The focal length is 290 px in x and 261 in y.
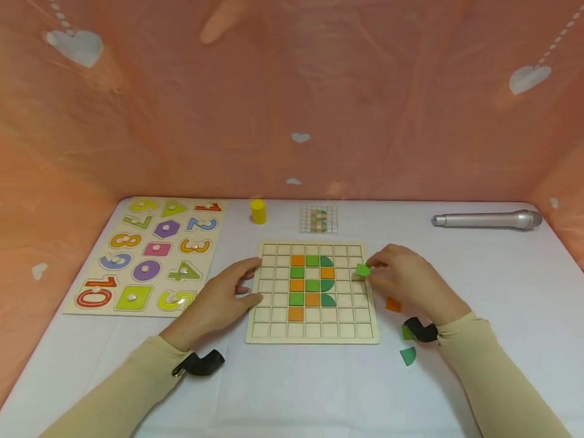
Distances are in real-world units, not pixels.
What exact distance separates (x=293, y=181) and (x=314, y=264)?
0.660ft

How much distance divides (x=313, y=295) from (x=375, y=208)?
0.281m

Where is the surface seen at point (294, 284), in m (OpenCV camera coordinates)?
(0.005, 0.136, 0.539)

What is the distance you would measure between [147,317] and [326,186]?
43.2 centimetres

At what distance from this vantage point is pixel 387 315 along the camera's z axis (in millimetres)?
500

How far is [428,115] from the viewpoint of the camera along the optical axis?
451 mm

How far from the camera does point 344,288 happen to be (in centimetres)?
53.4

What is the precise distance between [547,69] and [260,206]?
52.5 centimetres

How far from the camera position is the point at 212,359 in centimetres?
43.2

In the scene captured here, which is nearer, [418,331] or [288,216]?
[418,331]

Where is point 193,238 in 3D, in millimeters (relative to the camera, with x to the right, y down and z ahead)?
(-200, 43, 604)

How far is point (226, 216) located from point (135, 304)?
247 millimetres

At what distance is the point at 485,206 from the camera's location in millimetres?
663

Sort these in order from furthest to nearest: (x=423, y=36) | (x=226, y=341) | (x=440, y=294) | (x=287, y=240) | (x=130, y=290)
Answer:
(x=287, y=240)
(x=130, y=290)
(x=226, y=341)
(x=440, y=294)
(x=423, y=36)

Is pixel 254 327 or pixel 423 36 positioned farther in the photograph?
pixel 254 327

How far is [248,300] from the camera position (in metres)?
0.487

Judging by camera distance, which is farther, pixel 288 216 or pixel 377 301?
pixel 288 216

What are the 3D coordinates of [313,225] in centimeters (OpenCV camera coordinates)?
(4.8, 1.5, 63.3)

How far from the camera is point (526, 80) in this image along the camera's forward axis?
15.45 inches

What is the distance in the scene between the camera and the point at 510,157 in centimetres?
53.4

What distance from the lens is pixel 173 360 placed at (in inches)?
15.45

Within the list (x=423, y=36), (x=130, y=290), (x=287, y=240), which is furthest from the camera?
(x=287, y=240)

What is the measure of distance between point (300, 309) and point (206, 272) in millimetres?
192
